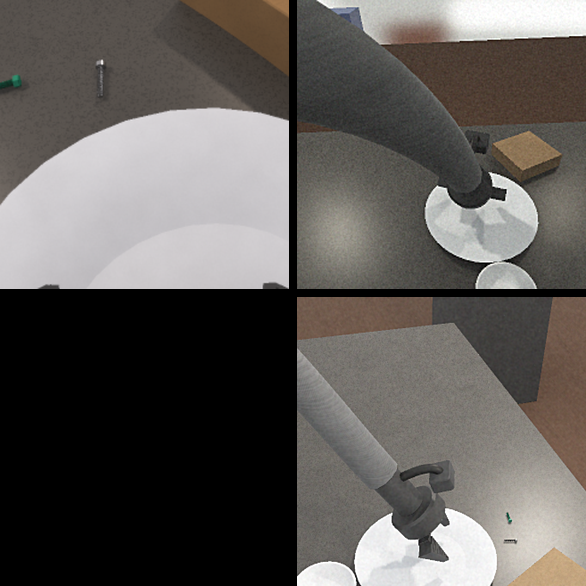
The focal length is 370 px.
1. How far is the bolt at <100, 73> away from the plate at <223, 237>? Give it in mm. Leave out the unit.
103
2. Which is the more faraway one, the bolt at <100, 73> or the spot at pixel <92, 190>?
bolt at <100, 73>
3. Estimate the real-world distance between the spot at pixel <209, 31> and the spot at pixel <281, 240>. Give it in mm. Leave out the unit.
123
